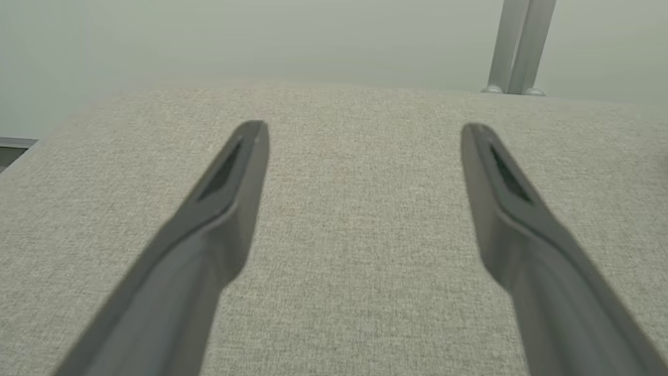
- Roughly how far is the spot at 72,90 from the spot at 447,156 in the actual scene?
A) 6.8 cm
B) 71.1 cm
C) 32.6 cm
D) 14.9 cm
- B
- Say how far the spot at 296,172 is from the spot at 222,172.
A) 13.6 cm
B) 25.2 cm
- B
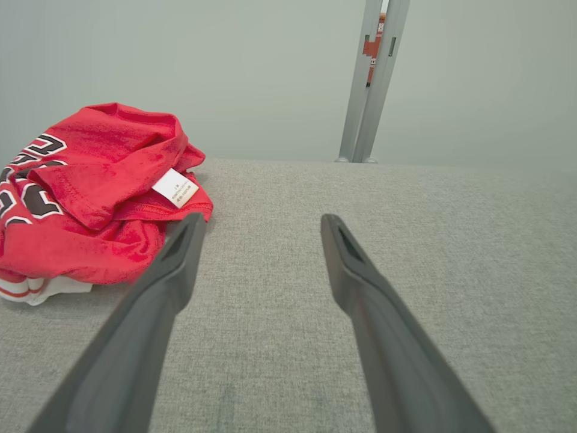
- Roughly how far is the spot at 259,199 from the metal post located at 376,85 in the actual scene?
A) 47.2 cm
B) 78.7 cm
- A
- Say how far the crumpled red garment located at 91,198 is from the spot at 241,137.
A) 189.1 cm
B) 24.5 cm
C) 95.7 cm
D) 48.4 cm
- D
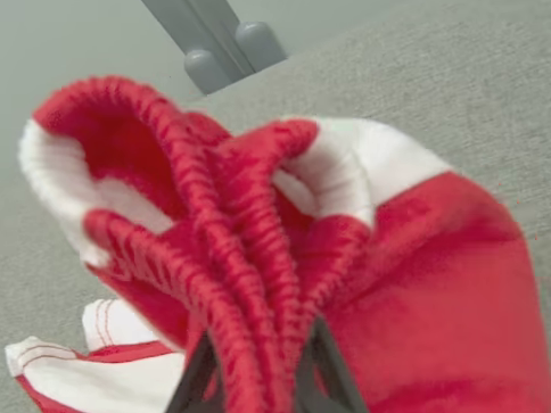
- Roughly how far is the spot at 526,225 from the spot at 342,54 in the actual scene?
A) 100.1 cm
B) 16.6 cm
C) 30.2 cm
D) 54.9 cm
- B
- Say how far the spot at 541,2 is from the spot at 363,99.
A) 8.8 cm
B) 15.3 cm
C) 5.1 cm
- A
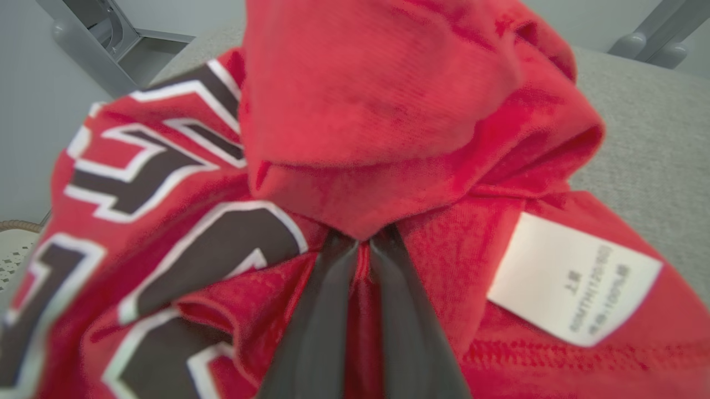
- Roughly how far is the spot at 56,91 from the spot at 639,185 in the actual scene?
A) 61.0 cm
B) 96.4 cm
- A
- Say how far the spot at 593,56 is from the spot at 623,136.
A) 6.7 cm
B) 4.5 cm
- A
